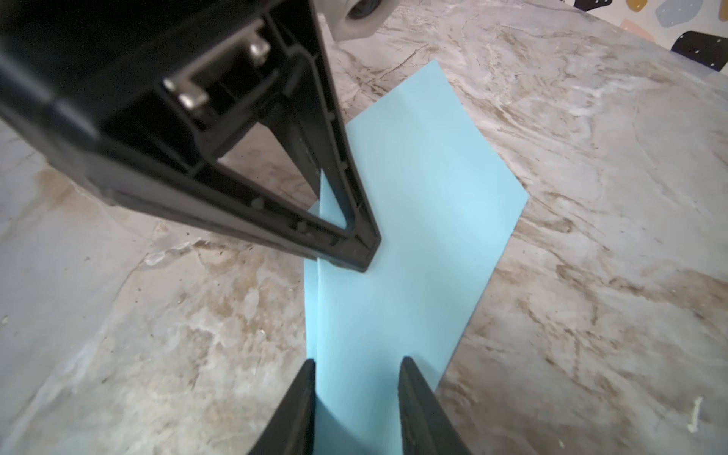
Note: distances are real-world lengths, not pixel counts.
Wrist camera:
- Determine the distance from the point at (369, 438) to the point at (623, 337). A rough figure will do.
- ~0.13m
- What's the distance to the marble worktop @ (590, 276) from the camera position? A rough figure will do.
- 0.14m from the camera.
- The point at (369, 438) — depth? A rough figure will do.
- Somewhere near 0.09m.
